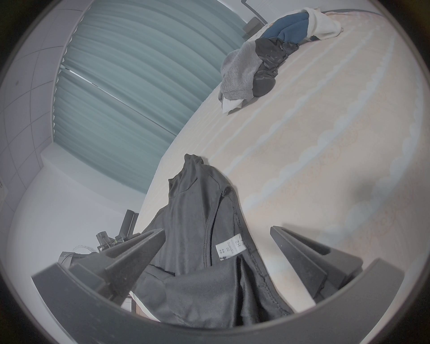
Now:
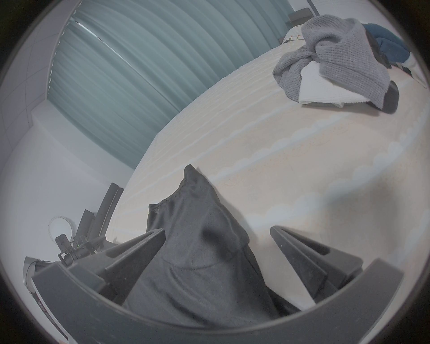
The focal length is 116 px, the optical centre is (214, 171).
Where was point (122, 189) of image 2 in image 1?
[137, 213]
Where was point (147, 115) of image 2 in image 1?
[150, 144]
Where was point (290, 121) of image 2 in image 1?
[221, 124]
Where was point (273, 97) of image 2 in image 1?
[220, 113]
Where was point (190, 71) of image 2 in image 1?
[177, 101]
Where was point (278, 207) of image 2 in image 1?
[211, 156]
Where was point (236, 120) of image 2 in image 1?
[204, 132]
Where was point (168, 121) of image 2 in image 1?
[168, 145]
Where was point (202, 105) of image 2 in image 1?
[190, 128]
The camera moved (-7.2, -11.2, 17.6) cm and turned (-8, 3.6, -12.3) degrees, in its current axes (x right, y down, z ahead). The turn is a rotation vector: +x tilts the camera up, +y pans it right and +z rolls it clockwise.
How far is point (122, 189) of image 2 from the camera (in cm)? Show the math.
Same point in image 1: (137, 213)
Lens distortion: too large to triangulate
Depth ≈ 177.0 cm
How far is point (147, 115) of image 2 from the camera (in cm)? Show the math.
Same point in image 1: (150, 144)
Lens distortion: too large to triangulate
Depth ≈ 126.4 cm
